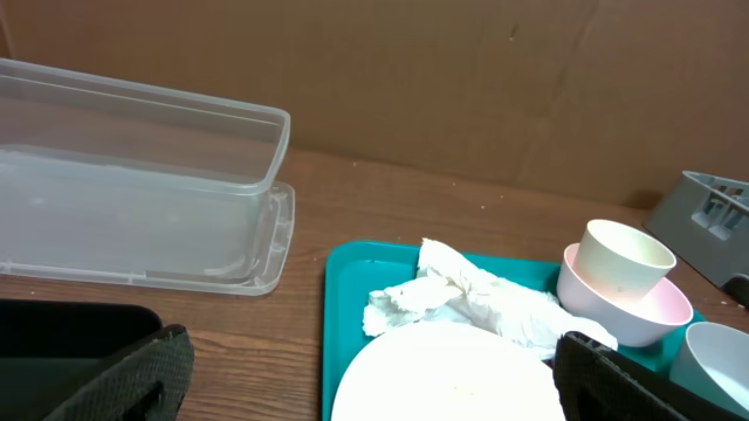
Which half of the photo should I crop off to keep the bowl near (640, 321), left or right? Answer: left
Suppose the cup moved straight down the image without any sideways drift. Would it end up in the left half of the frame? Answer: no
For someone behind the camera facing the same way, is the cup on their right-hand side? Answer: yes
